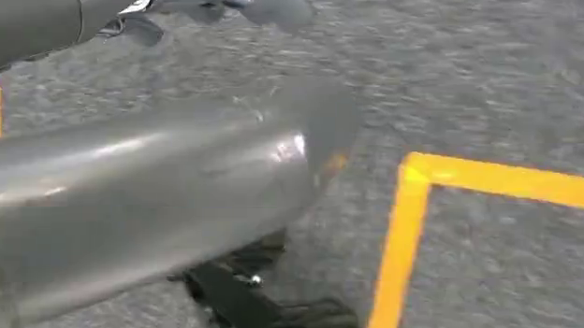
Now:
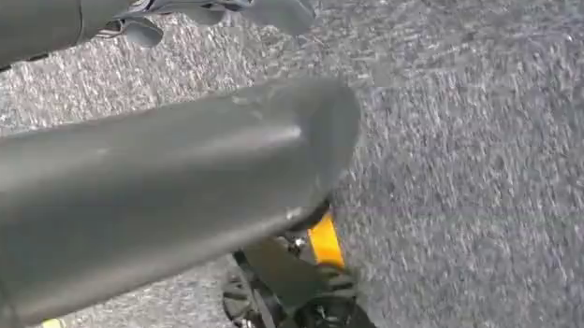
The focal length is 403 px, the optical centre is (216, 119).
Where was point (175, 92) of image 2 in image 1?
hidden
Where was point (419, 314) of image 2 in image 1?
out of view
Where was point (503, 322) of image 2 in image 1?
out of view
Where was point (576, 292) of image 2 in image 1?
out of view
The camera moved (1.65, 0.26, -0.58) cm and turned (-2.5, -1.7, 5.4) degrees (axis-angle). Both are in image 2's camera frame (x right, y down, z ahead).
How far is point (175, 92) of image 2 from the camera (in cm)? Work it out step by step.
In image 1: hidden, so can't triangulate
Depth by eye ≈ 24.3 cm
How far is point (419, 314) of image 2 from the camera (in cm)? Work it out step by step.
In image 1: out of view, so can't triangulate
Depth by eye ≈ 24.0 cm
